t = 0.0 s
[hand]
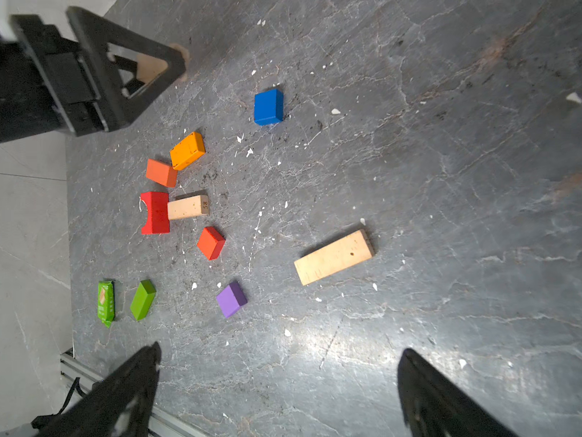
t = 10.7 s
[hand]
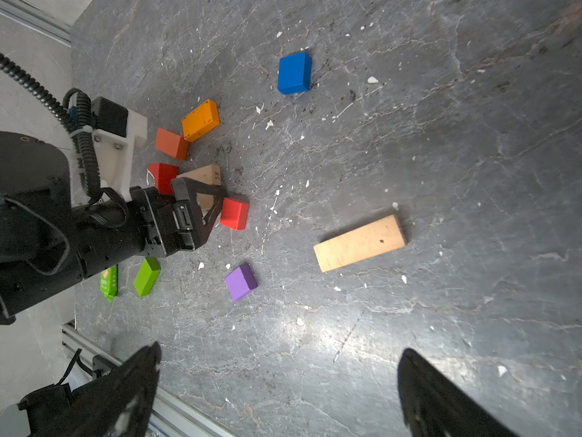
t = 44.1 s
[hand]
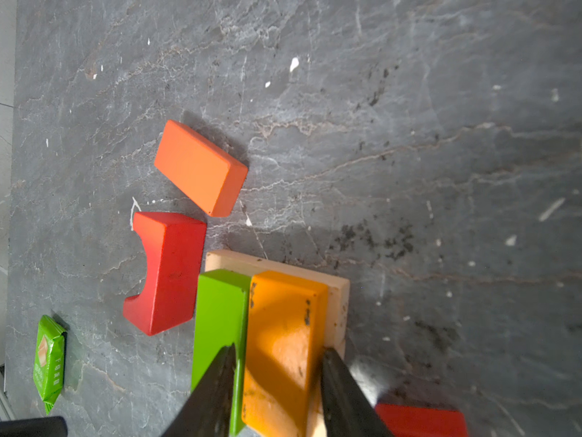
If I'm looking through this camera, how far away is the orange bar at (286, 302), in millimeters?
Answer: 90 millimeters
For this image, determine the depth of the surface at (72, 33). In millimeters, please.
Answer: 244 millimeters
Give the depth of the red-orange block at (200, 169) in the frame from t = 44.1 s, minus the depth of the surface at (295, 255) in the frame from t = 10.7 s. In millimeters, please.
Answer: -129 millimeters
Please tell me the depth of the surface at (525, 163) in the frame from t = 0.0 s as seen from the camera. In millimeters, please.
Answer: 180 millimeters
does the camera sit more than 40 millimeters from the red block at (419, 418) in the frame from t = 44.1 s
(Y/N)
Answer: Y
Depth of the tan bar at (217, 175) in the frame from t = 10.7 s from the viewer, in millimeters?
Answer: 309 millimeters
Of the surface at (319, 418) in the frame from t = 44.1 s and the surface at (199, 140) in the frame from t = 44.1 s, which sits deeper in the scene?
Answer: the surface at (199, 140) in the frame from t = 44.1 s
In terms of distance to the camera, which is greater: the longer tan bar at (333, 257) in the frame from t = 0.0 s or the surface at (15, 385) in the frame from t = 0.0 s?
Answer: the surface at (15, 385) in the frame from t = 0.0 s
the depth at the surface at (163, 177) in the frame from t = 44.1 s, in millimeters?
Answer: 170 millimeters
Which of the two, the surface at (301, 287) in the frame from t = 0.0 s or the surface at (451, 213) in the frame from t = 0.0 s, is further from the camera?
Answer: the surface at (301, 287) in the frame from t = 0.0 s
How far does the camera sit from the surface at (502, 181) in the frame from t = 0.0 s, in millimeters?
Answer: 186 millimeters
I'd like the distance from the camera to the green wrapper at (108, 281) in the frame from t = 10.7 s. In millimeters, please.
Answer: 447 millimeters
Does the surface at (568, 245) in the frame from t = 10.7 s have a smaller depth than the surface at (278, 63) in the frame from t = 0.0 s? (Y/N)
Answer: Y
